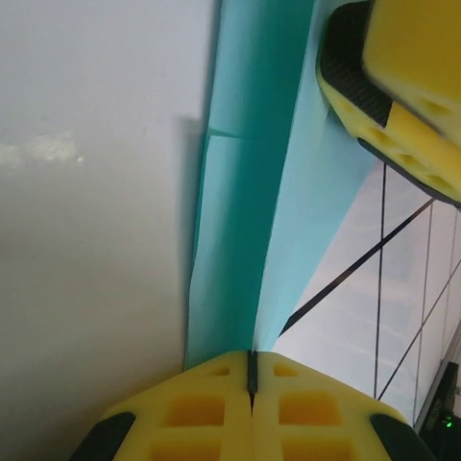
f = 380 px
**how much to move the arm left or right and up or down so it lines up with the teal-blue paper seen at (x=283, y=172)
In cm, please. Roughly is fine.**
right 1 cm, up 4 cm

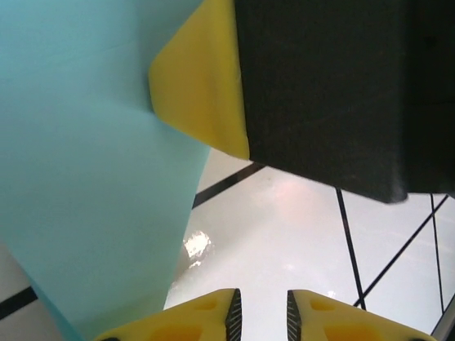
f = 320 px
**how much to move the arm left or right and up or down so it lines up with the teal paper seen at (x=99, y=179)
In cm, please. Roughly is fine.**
left 4 cm, up 4 cm

